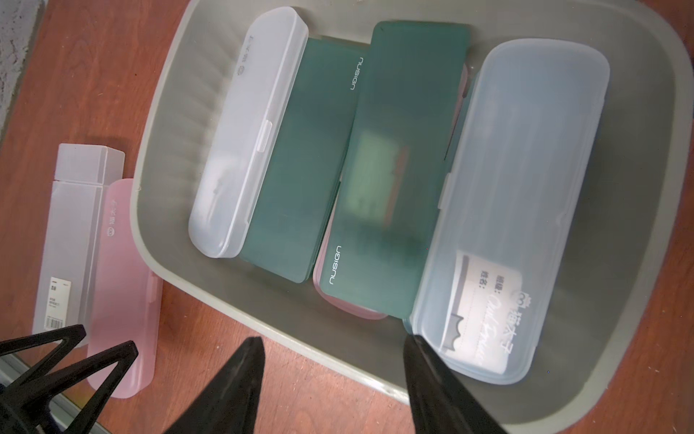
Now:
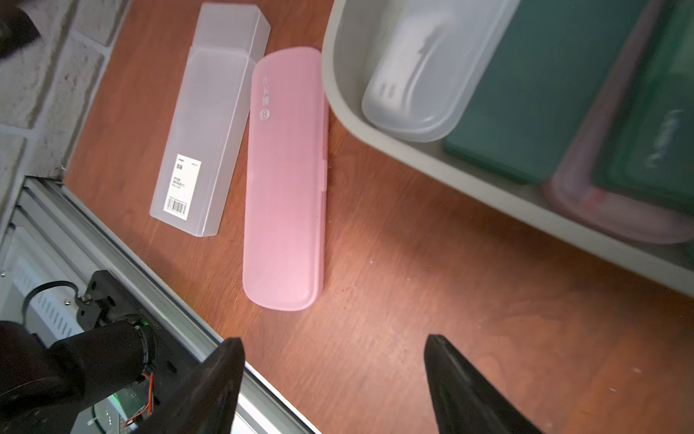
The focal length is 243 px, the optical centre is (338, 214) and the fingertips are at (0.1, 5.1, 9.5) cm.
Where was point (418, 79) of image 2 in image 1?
[212, 214]
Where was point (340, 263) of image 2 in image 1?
[195, 351]
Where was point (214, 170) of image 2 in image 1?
[83, 287]
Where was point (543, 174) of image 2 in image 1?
[300, 276]
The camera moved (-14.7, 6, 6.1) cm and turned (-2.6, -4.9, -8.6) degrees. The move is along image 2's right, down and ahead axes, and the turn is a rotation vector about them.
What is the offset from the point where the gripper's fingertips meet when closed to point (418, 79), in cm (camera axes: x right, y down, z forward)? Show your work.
Match in image 1: (212, 214)
Lens distortion: small
Corrected for the turn = (212, 214) rotated by (2.6, 4.9, 8.6) degrees = (239, 187)
Parallax in x = 239 - 418 = -179 px
Pixels from centre = 239 - 338 = -99 px
Depth = (focal length * move right - pixels from centre * move ahead) / parallax = (243 * (-14.7) - (-99) * 6.1) / (-179) = (-3572.1 - (-603.9)) / (-179) = -2968.2 / (-179) = 16.6 cm
Right of the camera ~ 5.5 cm
Down from the camera ~ -8.6 cm
Offset = (right, down, depth) - fingertips = (5.5, -8.6, 16.6) - (0.1, 5.1, 9.5) = (5.4, -13.7, 7.1) cm
Would the fingertips close on that exact spot? no
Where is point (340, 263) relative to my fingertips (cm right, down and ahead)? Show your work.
Match in image 1: (195, 351)
Lens distortion: small
Corrected for the turn = (195, 351) rotated by (2.6, 4.9, 8.6) degrees = (208, 311)
Parallax in x = 208 - 340 = -132 px
Pixels from centre = 208 - 338 = -130 px
Depth = (focal length * move right - pixels from centre * move ahead) / parallax = (243 * (-14.7) - (-130) * 6.1) / (-132) = (-3572.1 - (-793)) / (-132) = -2779.1 / (-132) = 21.1 cm
Right of the camera ~ 0.2 cm
Down from the camera ~ 4.0 cm
Offset = (right, down, depth) - fingertips = (0.2, 4.0, 21.1) - (0.1, 5.1, 9.5) = (0.1, -1.1, 11.6) cm
Would the fingertips close on that exact spot? no
